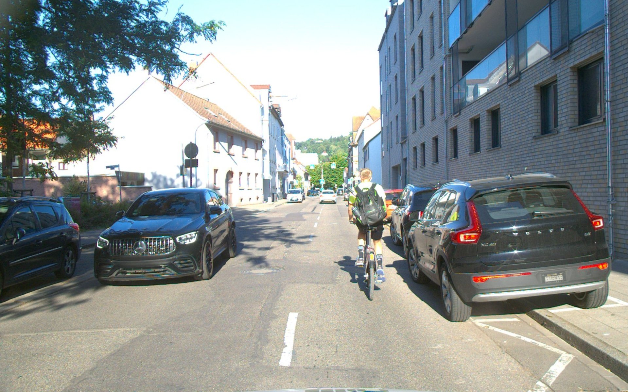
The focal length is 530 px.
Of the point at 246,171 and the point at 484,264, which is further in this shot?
the point at 246,171

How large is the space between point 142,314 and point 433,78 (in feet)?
73.5

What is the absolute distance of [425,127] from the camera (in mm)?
28489

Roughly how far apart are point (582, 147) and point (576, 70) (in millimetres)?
1669

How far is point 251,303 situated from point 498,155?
11496 mm

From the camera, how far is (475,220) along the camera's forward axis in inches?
234

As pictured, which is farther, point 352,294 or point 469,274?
point 352,294

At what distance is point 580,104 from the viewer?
11462 millimetres

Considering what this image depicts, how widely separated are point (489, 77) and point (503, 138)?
2.44 m

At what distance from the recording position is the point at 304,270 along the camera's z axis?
32.9ft

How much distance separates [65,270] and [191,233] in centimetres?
278

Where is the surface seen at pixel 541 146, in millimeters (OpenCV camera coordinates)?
(5542, -1100, 13172)

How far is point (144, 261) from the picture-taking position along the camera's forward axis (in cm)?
915

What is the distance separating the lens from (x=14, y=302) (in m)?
8.07

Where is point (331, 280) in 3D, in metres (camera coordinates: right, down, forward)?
(0.22, 1.44, 9.09)

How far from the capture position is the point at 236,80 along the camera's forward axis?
57.4 metres

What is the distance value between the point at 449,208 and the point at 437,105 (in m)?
19.1

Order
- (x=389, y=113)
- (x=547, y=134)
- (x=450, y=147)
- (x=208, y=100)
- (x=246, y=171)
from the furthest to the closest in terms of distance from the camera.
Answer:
(x=208, y=100) > (x=246, y=171) > (x=389, y=113) > (x=450, y=147) > (x=547, y=134)

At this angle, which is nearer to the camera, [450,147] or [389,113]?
[450,147]

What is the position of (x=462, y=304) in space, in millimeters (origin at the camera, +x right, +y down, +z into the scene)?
(1677, 1247, 6198)

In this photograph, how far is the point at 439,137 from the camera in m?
24.9

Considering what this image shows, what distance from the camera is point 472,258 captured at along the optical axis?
19.5 ft

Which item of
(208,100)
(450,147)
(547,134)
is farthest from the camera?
(208,100)
